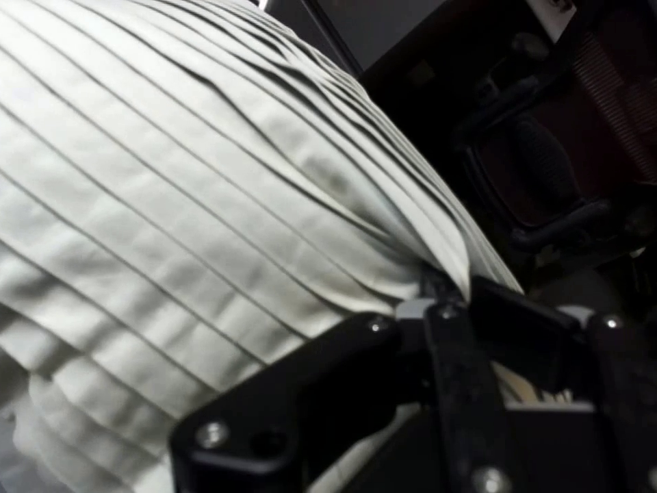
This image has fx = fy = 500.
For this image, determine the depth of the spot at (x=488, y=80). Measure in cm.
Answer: around 140.6 centimeters
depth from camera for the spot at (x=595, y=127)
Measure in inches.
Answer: around 46.8 inches
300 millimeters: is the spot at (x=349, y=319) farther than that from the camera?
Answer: no
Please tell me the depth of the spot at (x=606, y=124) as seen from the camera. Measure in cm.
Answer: around 116.4 centimeters
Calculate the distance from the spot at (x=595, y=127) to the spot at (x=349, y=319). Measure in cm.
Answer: around 128.2 centimeters
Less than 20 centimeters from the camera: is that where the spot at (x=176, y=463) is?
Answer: yes
